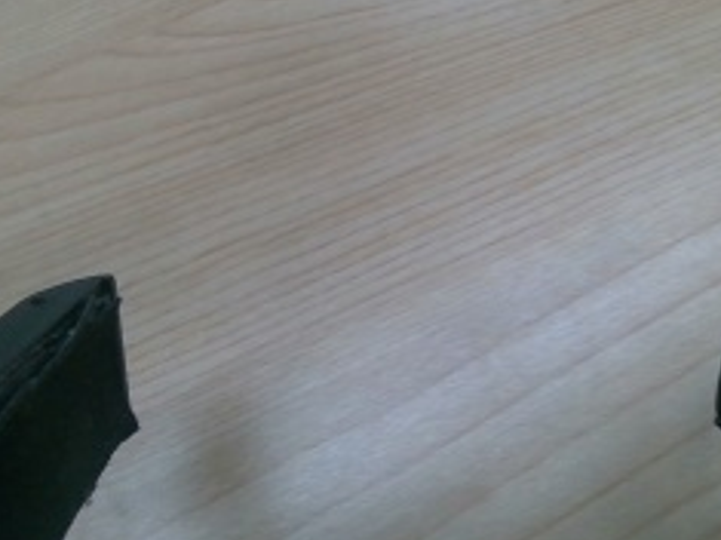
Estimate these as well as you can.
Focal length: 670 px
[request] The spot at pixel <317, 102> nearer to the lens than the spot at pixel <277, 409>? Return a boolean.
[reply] false
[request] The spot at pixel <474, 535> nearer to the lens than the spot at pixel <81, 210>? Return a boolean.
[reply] true
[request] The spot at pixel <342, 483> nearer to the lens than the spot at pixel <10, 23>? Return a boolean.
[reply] true
